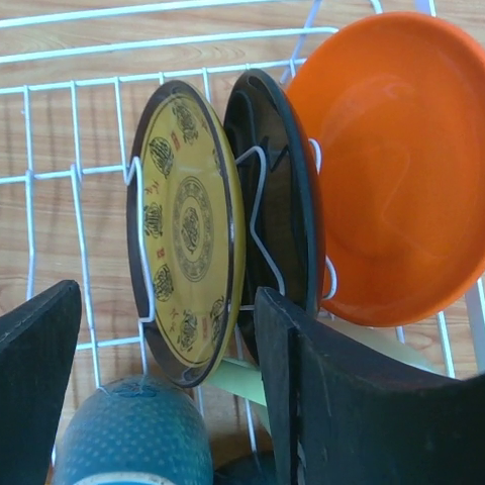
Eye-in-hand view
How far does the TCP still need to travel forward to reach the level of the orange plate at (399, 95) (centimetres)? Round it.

Close to 10 centimetres.

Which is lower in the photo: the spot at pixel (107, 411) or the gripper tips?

The spot at pixel (107, 411) is lower in the photo.

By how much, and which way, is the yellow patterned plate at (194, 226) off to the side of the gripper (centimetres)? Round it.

Estimate: 1 centimetre to the right.

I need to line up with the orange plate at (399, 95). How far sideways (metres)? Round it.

Should be 0.11 metres to the right.

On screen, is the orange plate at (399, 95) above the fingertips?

Yes.

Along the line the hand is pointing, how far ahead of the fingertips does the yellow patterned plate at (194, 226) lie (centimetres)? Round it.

It's 6 centimetres.

